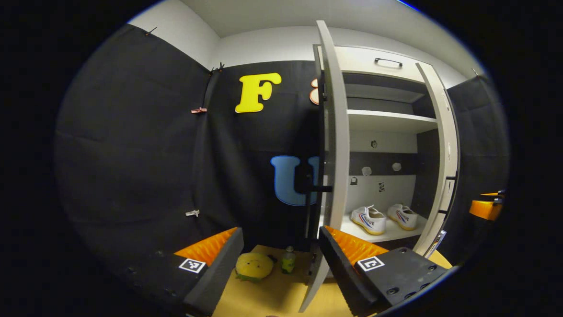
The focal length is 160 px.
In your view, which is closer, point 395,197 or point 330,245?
point 330,245

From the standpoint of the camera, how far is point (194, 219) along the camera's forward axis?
76.6 cm

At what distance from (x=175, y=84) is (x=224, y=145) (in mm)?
539

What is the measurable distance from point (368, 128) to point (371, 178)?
26.1 cm

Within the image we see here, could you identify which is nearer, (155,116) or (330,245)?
(330,245)

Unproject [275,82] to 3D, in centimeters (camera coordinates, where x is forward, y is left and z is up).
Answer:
(89.7, 4.0, 57.0)

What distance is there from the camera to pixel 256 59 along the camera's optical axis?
93.6cm

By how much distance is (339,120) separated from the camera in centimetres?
16.2

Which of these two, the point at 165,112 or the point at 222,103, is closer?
the point at 165,112

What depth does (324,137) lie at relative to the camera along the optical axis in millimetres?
413

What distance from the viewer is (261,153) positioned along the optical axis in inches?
35.36

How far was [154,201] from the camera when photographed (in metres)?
0.526

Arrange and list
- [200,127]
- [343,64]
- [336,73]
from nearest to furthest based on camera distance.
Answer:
1. [336,73]
2. [343,64]
3. [200,127]

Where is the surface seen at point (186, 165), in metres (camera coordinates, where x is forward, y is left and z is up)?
(0.768, 0.550, -0.048)

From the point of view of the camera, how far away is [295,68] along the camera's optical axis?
88.2cm

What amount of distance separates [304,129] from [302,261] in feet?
2.877

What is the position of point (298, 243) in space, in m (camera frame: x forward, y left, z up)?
(0.854, -0.114, -0.632)

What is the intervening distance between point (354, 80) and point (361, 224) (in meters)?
0.609

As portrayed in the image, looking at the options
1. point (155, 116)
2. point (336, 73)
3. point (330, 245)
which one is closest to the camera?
point (330, 245)

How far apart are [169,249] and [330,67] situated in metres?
1.049

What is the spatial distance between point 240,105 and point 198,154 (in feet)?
1.440

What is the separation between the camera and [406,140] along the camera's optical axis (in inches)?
22.44

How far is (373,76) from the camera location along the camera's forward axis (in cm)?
38.6
